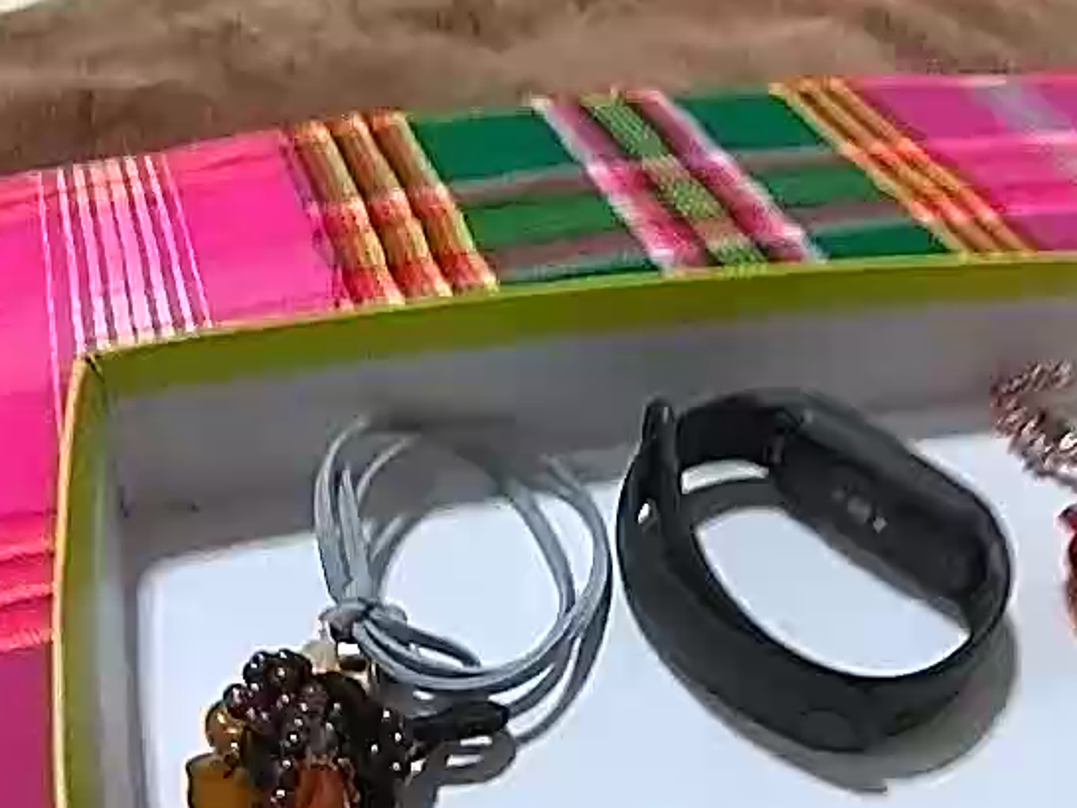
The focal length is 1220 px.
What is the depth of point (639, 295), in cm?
20.2
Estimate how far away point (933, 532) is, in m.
0.188
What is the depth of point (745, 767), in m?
0.170
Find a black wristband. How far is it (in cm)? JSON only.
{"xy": [838, 473], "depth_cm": 19.6}
